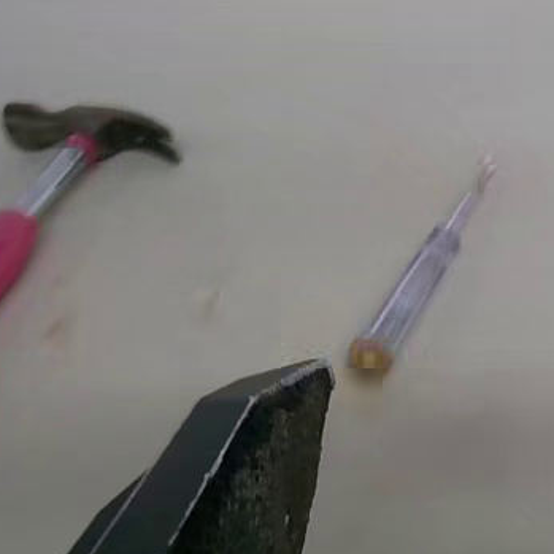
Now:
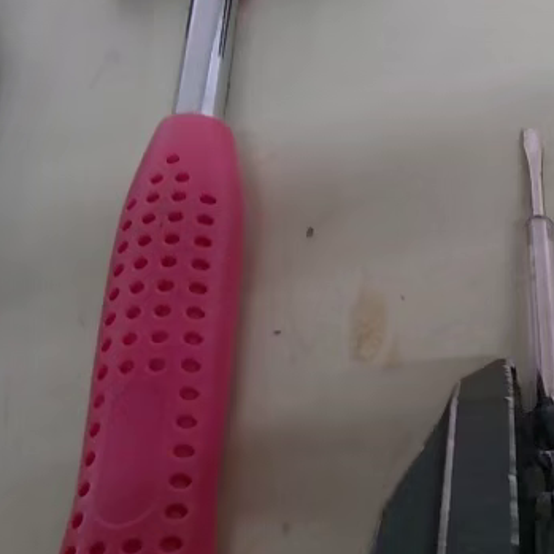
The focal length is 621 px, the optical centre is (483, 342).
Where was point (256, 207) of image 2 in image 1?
[36, 263]
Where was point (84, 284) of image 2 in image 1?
out of view
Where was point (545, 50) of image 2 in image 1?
[238, 215]
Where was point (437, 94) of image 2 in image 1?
[167, 226]
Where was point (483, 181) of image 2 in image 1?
[164, 269]
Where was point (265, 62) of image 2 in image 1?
[85, 197]
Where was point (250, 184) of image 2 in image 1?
[39, 252]
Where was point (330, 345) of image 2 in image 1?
[34, 331]
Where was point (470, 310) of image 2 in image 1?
[119, 326]
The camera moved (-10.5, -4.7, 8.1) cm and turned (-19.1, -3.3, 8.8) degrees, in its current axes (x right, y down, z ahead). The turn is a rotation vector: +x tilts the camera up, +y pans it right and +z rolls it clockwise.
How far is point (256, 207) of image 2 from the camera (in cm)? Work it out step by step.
Match in image 1: (36, 263)
Lens distortion: too large to triangulate
Estimated depth ≈ 12.2 cm
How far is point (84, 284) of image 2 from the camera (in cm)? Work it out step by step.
Match in image 1: out of view, so can't triangulate
Estimated depth ≈ 11.9 cm
